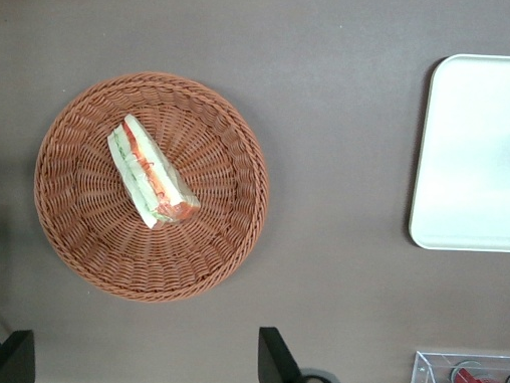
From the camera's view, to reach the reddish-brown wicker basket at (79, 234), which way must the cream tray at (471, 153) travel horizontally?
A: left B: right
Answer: A
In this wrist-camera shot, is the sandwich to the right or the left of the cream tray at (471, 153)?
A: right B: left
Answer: B
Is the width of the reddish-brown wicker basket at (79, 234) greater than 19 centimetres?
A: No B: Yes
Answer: B
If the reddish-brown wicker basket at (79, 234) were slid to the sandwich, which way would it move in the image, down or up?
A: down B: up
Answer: B
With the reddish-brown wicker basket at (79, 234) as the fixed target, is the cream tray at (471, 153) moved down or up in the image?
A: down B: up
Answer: A
